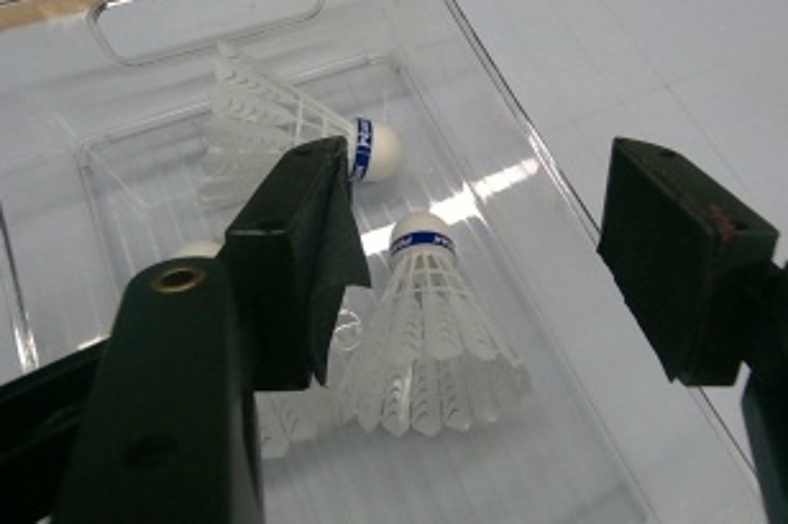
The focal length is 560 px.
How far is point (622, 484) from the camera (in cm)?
21.0
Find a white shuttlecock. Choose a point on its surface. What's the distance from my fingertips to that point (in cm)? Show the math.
Where the fingertips would meet: at (475, 193), depth ~ 10.8 cm
White shuttlecock: at (267, 118), depth ~ 19.9 cm
Forward = object depth - fingertip depth = 19.9 - 10.8 = 9.1 cm
Right of the fingertips ~ -7.1 cm
Down from the fingertips ~ -3.1 cm
Distance = sqrt(forward**2 + right**2 + down**2) = sqrt(9.1**2 + (-7.1)**2 + (-3.1)**2) = 12.0 cm
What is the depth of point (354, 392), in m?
0.194
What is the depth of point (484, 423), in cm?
21.2
